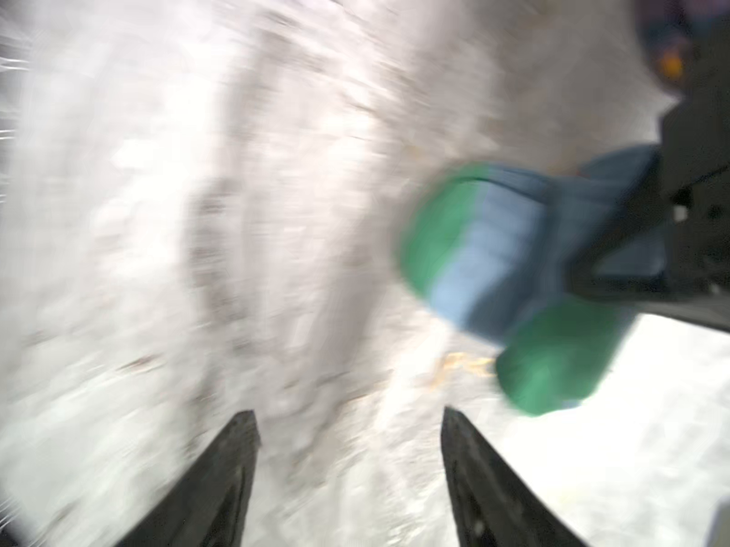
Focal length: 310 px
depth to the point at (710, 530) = 177 millimeters
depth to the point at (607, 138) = 171 millimeters
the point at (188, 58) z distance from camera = 247 millimeters
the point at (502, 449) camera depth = 202 millimeters
